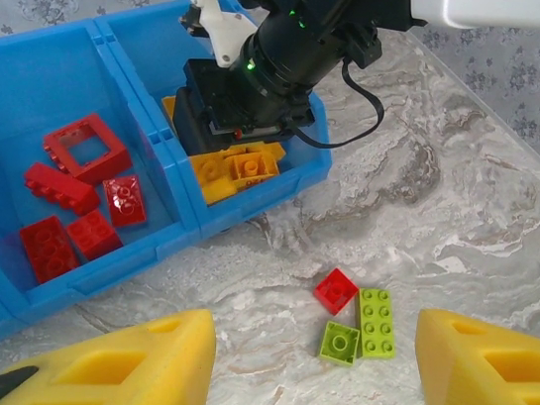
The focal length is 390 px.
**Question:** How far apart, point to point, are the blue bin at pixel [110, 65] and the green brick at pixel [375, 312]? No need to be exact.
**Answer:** 34 cm

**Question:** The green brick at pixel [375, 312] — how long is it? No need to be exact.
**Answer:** 6 cm

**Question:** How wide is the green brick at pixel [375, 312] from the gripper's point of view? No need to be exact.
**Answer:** 3 cm

